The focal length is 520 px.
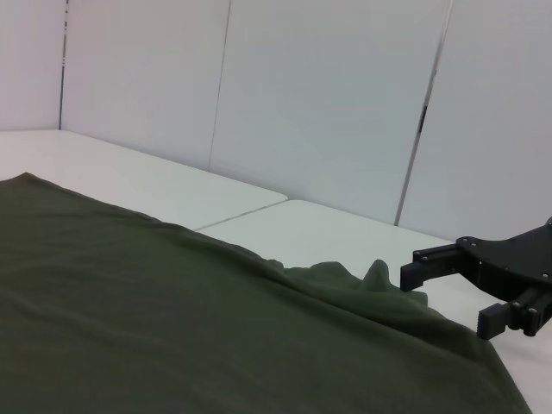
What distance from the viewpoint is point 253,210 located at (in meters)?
0.811

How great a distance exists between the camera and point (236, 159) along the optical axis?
0.979 m

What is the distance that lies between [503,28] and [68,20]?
81.1 centimetres

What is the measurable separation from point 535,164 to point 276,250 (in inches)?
15.64

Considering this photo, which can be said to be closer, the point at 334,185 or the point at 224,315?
the point at 224,315

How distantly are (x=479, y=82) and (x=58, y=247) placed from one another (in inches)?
24.04

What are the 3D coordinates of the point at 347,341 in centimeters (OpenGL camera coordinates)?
(6.6, -11.3, -45.2)

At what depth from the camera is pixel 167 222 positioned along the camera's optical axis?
691 millimetres

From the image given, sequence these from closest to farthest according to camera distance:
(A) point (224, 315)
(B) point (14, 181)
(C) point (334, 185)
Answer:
(A) point (224, 315)
(B) point (14, 181)
(C) point (334, 185)

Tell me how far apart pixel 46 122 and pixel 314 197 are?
589mm

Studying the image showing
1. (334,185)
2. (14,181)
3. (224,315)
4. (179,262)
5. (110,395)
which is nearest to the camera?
(110,395)

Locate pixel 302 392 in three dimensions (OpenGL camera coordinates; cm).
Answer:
(2.3, -12.8, -37.0)

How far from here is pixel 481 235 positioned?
80.3 centimetres

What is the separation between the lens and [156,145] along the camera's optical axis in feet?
3.437

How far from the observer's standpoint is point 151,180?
87.3 centimetres

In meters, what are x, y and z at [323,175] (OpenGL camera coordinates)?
(0.093, 0.060, -0.910)

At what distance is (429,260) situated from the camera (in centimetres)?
43.8

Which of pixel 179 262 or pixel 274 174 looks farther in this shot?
pixel 274 174

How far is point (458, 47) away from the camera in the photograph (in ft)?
2.544

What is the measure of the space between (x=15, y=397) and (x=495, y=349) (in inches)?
15.83

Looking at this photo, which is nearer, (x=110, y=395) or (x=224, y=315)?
(x=110, y=395)

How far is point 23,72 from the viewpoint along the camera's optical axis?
1021mm

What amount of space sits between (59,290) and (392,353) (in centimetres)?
29.0
